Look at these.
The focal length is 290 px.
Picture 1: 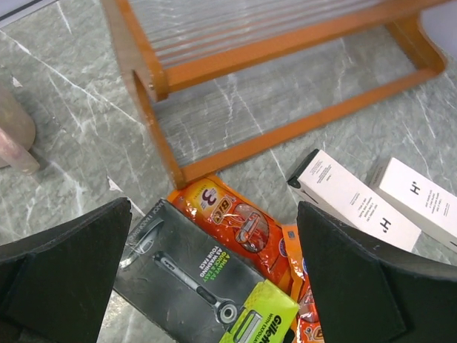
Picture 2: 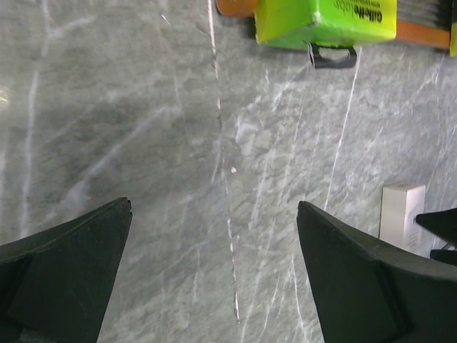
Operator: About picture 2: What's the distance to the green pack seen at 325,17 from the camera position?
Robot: About 17.4 centimeters.
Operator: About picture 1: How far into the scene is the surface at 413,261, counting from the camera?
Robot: 7.4 centimeters from the camera.
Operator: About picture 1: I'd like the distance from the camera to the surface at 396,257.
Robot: It's 7.9 centimeters away.
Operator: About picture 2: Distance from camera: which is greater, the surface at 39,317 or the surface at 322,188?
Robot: The farther one is the surface at 322,188.
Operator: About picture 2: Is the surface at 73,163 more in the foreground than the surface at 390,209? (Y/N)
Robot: Y
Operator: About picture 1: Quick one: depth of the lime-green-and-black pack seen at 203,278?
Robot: Looks like 28.6 centimeters.
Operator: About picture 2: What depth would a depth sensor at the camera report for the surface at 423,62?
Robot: 42.7 centimeters from the camera.
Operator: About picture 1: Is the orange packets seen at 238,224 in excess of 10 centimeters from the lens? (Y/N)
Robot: Y
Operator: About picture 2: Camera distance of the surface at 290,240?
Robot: The depth is 30.3 centimeters.
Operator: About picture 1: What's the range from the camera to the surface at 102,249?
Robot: 11.4 centimeters, roughly.
